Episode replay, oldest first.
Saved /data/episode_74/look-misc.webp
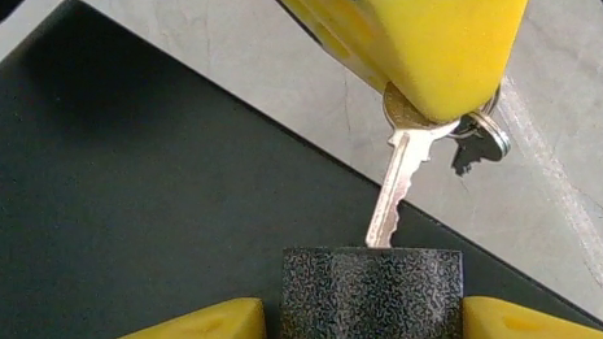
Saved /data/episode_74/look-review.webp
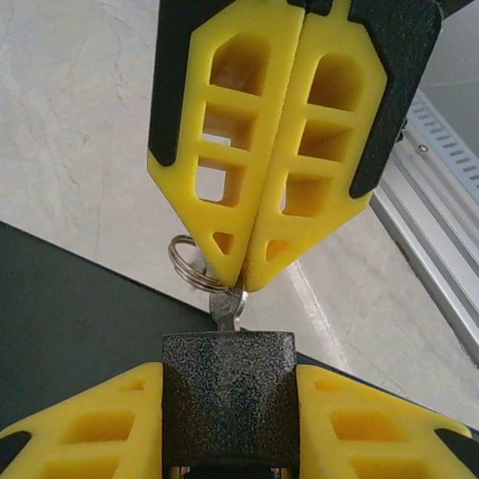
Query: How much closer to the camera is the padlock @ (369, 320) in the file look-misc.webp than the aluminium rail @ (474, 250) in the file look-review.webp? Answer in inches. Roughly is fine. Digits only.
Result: 10
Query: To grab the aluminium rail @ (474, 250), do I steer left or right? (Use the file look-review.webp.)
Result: right
